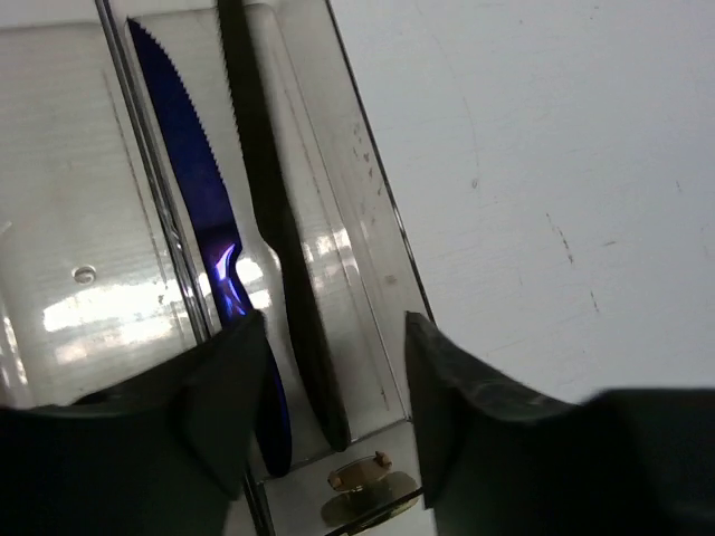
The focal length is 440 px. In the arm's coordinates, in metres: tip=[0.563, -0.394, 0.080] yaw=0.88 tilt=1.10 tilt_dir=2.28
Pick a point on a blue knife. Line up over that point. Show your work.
Blue knife: pixel (190, 151)
Where the gripper would land: (299, 330)
Error right in the picture ~ -0.053 m
Error up in the picture ~ 0.080 m
Picture right, in the arm's axes = (cos(yaw), sin(yaw)) = (cos(0.88), sin(0.88)) = (0.637, 0.771)
Picture up, in the arm's axes = (-sin(yaw), cos(yaw)) = (-0.771, 0.637)
Move = error right * picture right + error up * picture up = -0.053 * (0.637, 0.771) + 0.080 * (-0.771, 0.637) = (-0.095, 0.010) m
Goal = tip + move = (0.563, -0.394) + (-0.095, 0.010) = (0.468, -0.384) m
Distance to move = sqrt((-0.095)**2 + 0.010**2) = 0.096 m
Lined up to begin with (within 0.02 m)? 0.096 >= 0.02, so no
